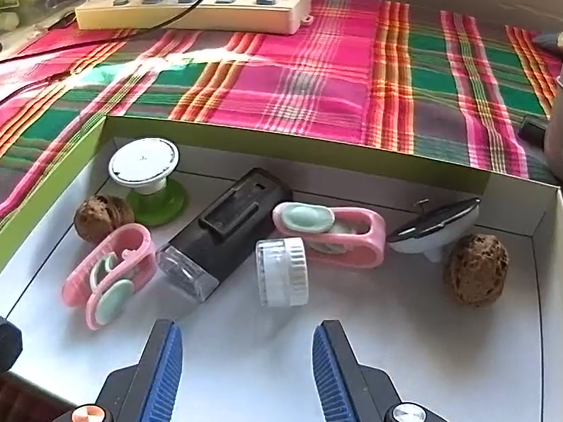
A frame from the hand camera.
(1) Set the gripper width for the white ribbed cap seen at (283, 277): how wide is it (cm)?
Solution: about 1.9 cm
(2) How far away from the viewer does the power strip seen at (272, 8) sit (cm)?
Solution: about 36.0 cm
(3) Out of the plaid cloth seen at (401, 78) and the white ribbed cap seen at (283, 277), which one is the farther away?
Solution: the plaid cloth
